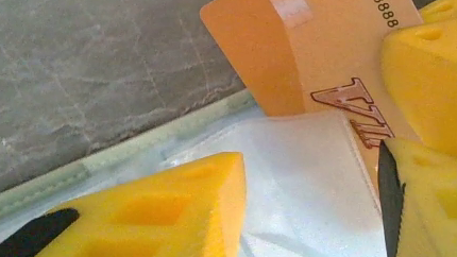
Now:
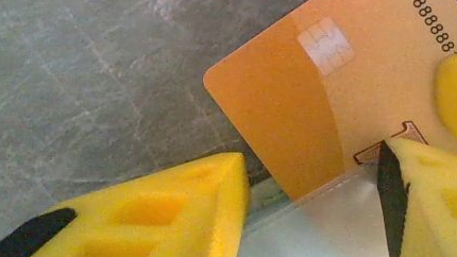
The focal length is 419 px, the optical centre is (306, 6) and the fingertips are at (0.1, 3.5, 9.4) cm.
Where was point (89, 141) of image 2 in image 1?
[98, 49]
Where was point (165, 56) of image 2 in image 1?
out of view
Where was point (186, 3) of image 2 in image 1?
out of view
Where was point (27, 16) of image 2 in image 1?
out of view
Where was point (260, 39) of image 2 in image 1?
out of view
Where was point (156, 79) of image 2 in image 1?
[155, 4]
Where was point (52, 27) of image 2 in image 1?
out of view
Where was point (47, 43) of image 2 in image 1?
out of view
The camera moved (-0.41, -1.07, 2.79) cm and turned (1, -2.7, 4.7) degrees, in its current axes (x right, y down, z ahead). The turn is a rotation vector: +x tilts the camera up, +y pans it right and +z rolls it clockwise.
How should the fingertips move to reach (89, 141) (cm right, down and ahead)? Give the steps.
Match in image 1: (98, 49)
Lens distortion: small
With the camera's turn undone = (98, 49) rotated by (-1, 2.7, -4.7) degrees = (126, 71)
Shift in y = 71 - 141 = -70 px
Pixels from centre = 71 - 6 = 65 px
Depth = (focal length * move down - pixels from centre * move ahead) / shift = (419 * (-1.07) - 65 * 2.79) / (-70) = (-448.33 - 181.35) / (-70) = -629.68 / (-70) = 9.0 cm
Right of the camera = (x - centre x) * depth / focal length = (89 - 306) * 9.0 / 419 = -4.7 cm
Down from the camera = (y - centre y) * depth / focal length = (141 - 6) * 9.0 / 419 = 2.9 cm
Offset = (right, down, depth) - fingertips = (-4.7, 2.9, 9.0) - (0.1, 3.5, 9.4) = (-4.8, -0.6, -0.4) cm
Between the fingers? maybe
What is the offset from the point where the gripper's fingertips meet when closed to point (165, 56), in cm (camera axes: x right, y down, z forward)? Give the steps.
Match in image 1: out of view, so can't triangulate
Depth ≈ 8.8 cm
Right of the camera = (x - centre x) * depth / focal length = (165 - 306) * 8.8 / 419 = -3.0 cm
Down from the camera = (y - centre y) * depth / focal length = (56 - 6) * 8.8 / 419 = 1.1 cm
Offset = (right, down, depth) - fingertips = (-3.0, 1.1, 8.8) - (0.1, 3.5, 9.4) = (-3.1, -2.4, -0.6) cm
Between the fingers? no
